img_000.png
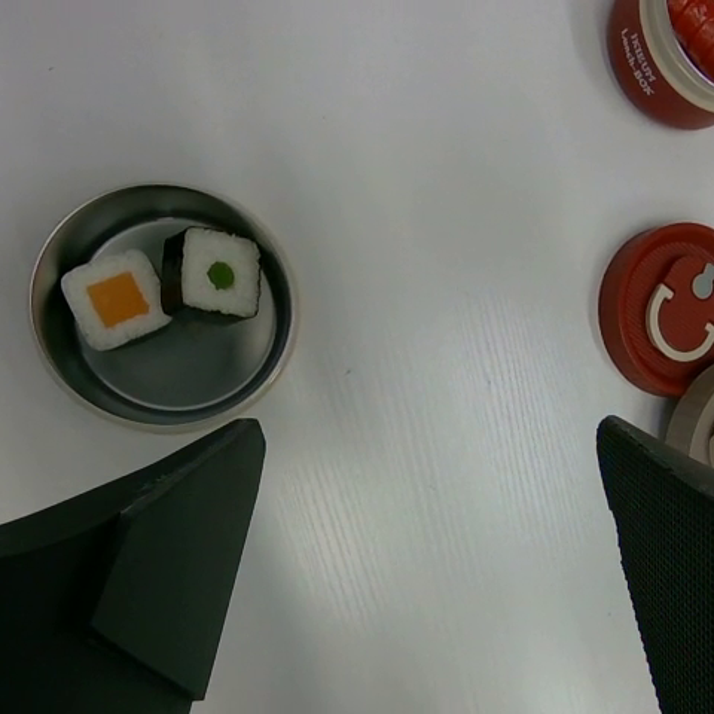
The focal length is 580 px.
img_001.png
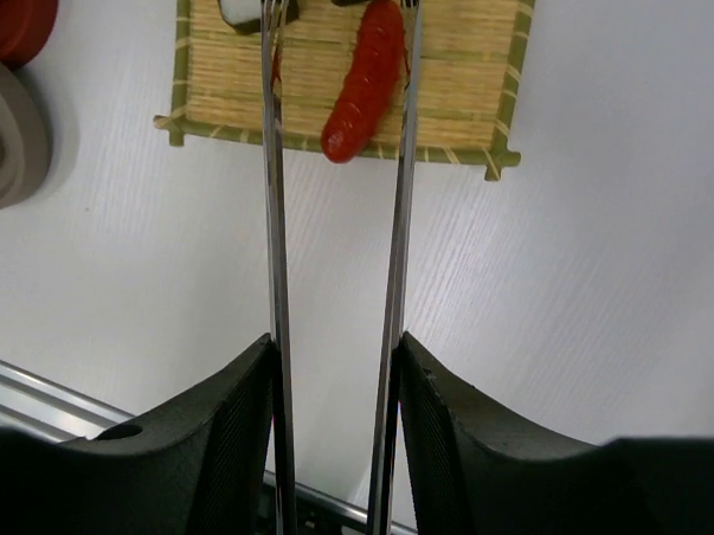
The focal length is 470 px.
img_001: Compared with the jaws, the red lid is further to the left in the image.
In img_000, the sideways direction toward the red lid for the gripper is right.
